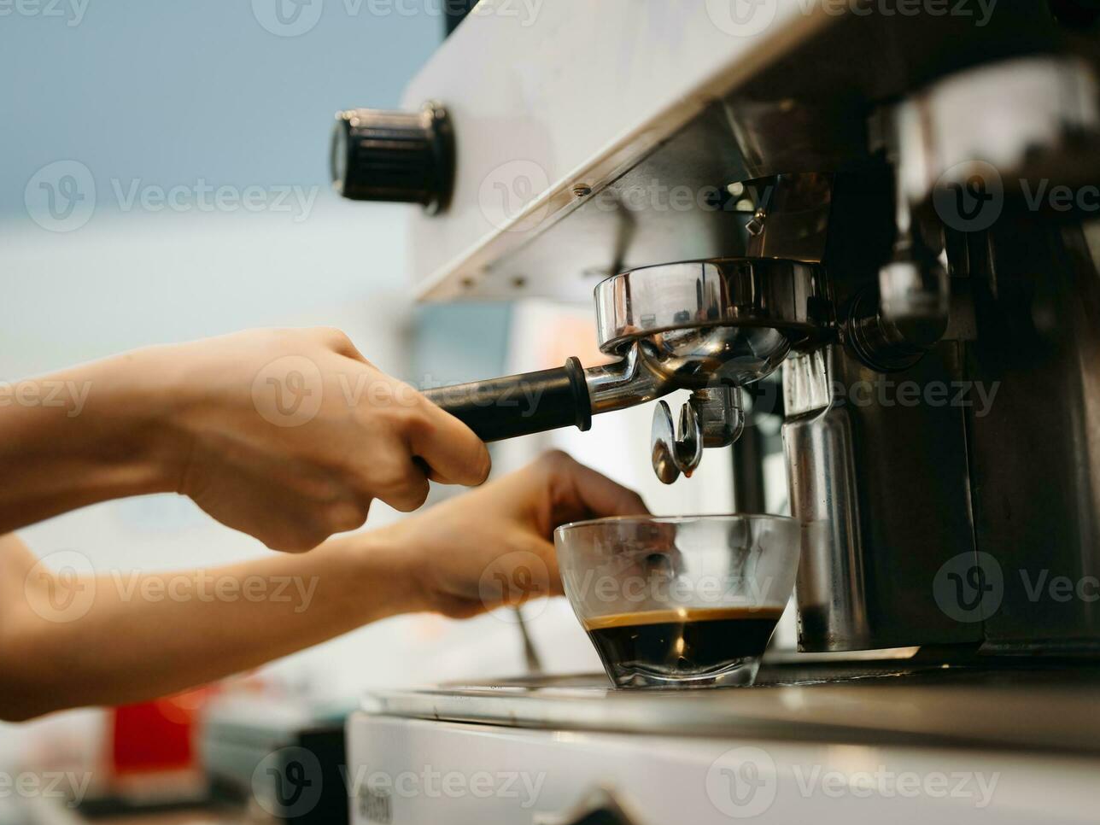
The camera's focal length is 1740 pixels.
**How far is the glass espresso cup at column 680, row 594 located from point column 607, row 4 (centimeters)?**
The Euclidean distance from the glass espresso cup at column 680, row 594 to point column 607, row 4 measures 20.8cm.

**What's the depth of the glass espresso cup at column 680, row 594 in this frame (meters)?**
From where the picture was taken, the glass espresso cup at column 680, row 594 is about 0.616m away.

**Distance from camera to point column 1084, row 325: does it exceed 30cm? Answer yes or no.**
Yes

